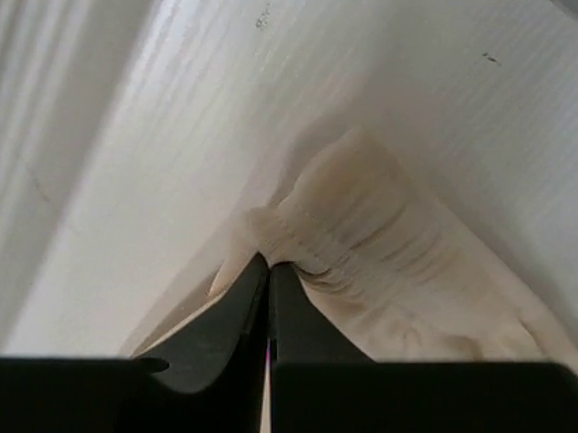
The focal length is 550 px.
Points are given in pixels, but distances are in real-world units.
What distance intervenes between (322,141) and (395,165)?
2.5 centimetres

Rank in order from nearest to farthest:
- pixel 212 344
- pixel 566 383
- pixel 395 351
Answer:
pixel 566 383, pixel 212 344, pixel 395 351

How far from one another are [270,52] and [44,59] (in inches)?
2.80

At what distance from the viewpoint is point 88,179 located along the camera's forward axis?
192 millimetres

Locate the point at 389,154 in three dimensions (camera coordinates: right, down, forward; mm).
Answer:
(33, -21, 181)

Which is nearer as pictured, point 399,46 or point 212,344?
point 212,344

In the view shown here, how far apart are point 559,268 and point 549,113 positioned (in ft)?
0.21

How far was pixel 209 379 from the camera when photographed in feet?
0.23

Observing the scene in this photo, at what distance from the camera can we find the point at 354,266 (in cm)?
18.7

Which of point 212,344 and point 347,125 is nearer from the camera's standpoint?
point 212,344

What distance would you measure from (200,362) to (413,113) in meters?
0.12

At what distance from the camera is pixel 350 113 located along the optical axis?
175 millimetres

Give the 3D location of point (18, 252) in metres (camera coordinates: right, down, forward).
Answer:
(-0.103, 0.014, 0.210)

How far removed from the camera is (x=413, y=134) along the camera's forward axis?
0.18 m

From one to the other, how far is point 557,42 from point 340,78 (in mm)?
65

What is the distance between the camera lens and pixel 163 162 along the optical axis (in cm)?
18.7

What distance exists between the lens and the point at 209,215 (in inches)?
7.79

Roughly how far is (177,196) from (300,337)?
116mm

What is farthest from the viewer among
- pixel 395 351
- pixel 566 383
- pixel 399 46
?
pixel 395 351

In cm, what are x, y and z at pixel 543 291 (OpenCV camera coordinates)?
(9.8, 2.9, 20.9)

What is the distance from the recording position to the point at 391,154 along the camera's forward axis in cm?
18.1

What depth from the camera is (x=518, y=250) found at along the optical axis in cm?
20.0
